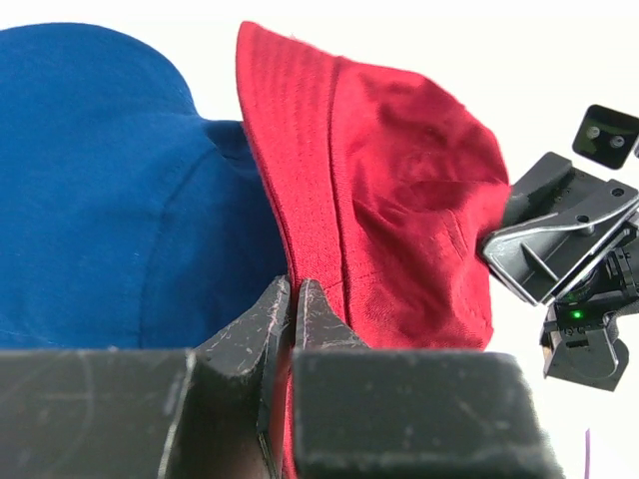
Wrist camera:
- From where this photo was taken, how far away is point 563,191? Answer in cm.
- Roughly 28.5 centimetres.
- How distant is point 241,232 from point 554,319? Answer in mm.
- Roughly 331 millimetres.
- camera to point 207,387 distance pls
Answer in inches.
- Roughly 1.7 inches.
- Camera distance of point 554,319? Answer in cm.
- Roughly 36.5 centimetres.
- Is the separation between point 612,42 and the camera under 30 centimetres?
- No.
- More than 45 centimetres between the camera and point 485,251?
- No.
